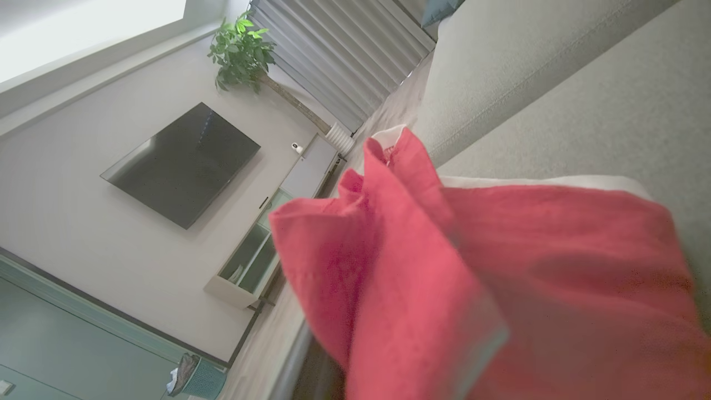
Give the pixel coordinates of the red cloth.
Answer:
(471, 266)

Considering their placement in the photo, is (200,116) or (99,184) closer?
(99,184)

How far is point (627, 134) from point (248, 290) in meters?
2.31

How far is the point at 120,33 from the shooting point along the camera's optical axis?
2.32 m

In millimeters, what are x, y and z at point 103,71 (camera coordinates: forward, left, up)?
(2347, 2268, 1353)

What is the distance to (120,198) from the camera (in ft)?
6.85

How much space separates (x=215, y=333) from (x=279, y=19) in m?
3.71

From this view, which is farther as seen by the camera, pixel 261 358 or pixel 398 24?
pixel 398 24

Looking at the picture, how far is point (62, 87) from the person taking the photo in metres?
2.10

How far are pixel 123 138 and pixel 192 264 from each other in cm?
125.2

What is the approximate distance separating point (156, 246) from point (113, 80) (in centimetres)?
165.1

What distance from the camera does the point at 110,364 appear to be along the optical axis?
2029 millimetres

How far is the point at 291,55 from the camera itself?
12.220 feet

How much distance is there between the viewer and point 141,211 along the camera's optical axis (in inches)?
83.90

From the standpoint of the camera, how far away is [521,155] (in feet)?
0.85

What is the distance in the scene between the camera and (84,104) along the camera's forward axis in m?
2.20

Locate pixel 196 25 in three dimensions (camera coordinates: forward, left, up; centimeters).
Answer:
(314.9, 188.9, 233.7)

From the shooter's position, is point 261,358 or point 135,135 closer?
point 261,358
